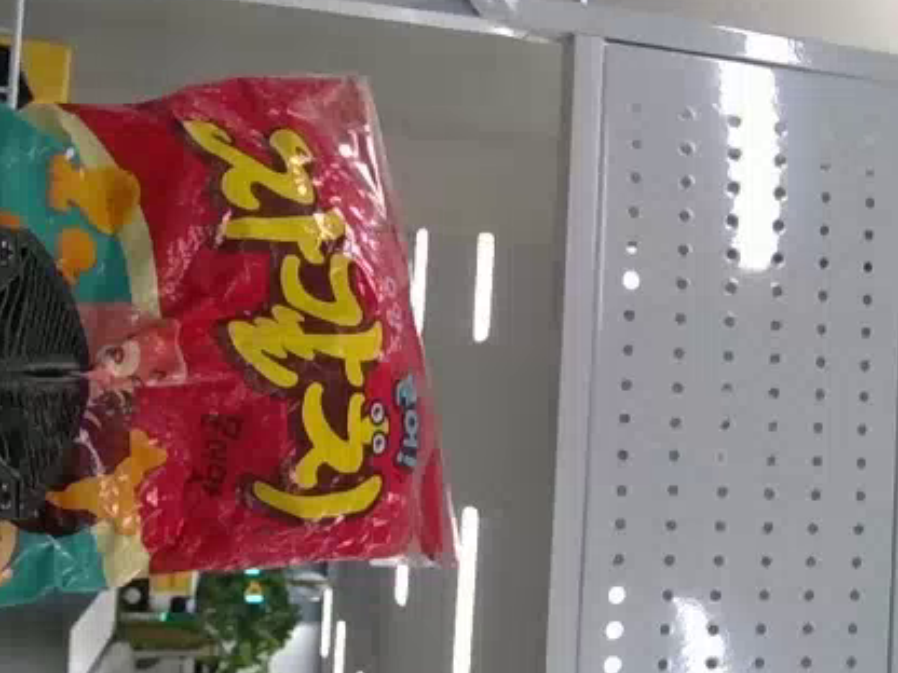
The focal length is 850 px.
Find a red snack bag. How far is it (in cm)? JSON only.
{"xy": [266, 417], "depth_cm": 22.1}
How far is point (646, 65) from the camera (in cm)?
39.6
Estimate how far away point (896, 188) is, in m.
0.416
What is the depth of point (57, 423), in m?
0.177
